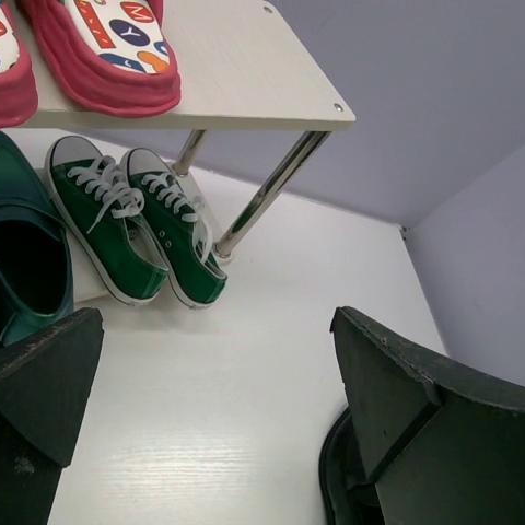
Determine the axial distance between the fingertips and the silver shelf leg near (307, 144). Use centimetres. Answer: 32.7
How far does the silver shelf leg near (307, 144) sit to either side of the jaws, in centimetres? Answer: 9.0 right
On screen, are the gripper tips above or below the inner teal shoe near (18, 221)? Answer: below
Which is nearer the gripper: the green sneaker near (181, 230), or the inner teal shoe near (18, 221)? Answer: inner teal shoe
